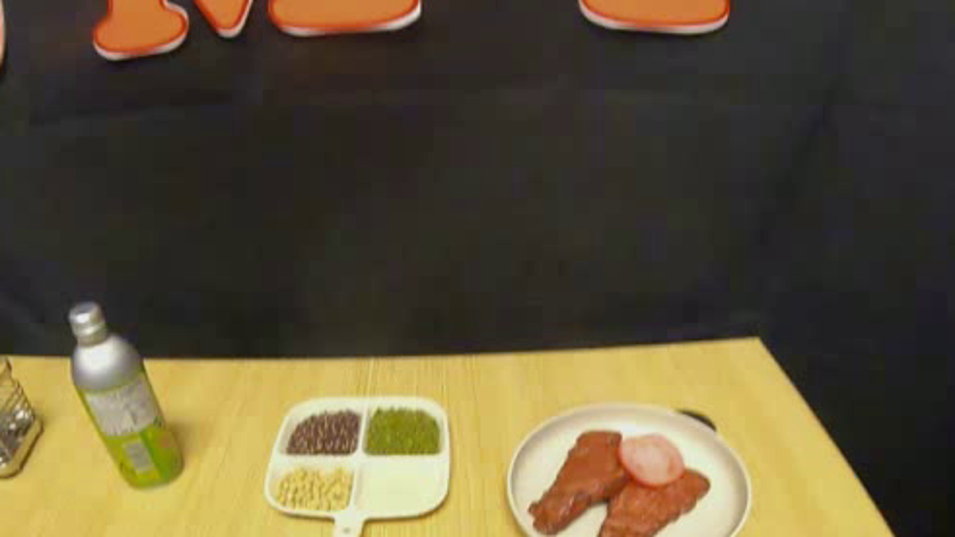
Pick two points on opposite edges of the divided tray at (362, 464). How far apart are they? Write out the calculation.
Physical span ≈ 16.4 cm
Opposite edges: (269, 469), (450, 469)
Apparent span = 450 − 269 = 181 px
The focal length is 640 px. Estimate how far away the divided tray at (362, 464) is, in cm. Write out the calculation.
Distance = focal length × physical span ÷ apparent span = 640 × 16.4 ÷ 181 = 58.0 cm
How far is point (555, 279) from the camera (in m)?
0.71
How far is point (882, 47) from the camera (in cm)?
49.2
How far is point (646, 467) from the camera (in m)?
0.49
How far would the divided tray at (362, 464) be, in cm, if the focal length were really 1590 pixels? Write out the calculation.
Distance = focal length × physical span ÷ apparent span = 1590 × 16.4 ÷ 181 = 144.1 cm
